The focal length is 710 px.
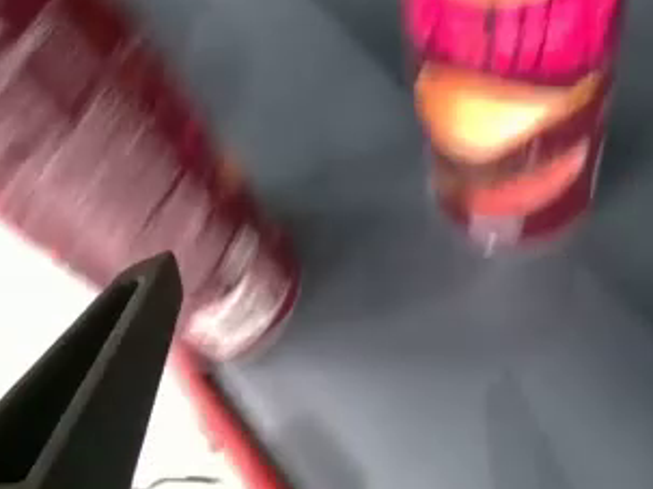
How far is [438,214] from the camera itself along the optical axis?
281mm

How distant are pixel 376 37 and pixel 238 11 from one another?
0.241 ft

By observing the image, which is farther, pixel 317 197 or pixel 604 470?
pixel 317 197

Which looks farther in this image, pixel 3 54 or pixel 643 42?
pixel 643 42

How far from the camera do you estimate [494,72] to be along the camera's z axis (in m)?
0.190

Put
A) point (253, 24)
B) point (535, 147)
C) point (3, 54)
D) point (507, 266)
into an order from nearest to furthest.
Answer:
point (3, 54) < point (535, 147) < point (507, 266) < point (253, 24)

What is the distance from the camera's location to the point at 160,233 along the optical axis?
0.207 m

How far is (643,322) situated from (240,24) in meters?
0.233

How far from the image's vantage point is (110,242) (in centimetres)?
20.0

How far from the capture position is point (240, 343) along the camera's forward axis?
27.2cm

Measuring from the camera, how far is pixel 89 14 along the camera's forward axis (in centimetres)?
16.1

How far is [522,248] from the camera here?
26.5 cm

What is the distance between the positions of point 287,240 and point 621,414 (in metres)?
0.147

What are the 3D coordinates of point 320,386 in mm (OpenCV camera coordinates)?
(-2, 54, 265)

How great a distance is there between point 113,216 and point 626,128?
197 mm

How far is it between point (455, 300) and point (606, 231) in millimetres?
63

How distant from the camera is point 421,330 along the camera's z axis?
264mm

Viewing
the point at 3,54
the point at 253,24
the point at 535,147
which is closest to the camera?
the point at 3,54

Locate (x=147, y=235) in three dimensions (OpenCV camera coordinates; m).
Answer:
(-0.050, -0.002, 0.204)

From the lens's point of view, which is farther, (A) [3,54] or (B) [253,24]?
(B) [253,24]

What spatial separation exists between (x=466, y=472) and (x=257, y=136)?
17.3 centimetres

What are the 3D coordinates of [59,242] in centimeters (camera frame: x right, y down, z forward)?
(-7.1, 0.0, 19.6)

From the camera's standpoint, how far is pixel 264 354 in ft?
0.904
